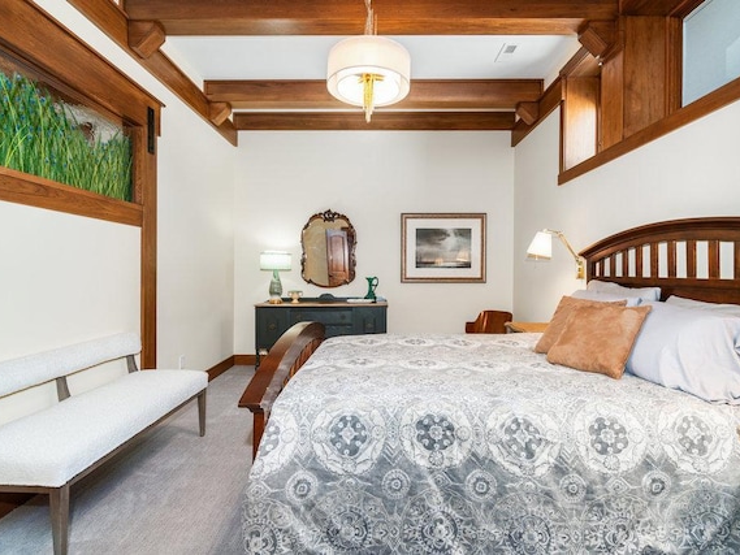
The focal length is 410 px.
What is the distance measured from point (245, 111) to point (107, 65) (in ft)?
7.92

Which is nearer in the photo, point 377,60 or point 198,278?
point 377,60

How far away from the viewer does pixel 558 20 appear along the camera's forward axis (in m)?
2.94

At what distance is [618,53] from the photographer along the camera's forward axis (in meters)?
2.85

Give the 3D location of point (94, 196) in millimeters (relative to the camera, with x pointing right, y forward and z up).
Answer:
(-1801, 2704, 528)

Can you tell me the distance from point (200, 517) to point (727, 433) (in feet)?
7.47

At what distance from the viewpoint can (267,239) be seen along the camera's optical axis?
524 centimetres

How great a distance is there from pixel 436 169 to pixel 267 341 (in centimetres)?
296

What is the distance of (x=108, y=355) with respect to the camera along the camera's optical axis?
269cm

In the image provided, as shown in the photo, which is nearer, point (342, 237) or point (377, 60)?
point (377, 60)

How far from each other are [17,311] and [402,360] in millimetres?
1996

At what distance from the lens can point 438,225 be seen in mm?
5166

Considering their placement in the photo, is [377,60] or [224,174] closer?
[377,60]

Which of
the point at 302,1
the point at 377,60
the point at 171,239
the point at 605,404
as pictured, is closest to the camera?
the point at 605,404

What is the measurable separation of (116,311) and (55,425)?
1.23m

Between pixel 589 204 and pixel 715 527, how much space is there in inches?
95.9

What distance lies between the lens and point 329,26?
9.94 feet

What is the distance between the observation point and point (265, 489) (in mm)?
1441

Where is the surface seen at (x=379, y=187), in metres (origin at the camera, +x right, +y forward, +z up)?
(0.12, 5.21, 1.15)

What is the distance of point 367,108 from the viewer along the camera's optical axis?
2.12 meters

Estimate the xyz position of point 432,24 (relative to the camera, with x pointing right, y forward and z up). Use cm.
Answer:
(46, 296, 185)

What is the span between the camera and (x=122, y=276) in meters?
3.01

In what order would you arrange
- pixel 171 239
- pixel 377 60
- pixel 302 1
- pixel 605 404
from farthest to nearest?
pixel 171 239
pixel 302 1
pixel 377 60
pixel 605 404
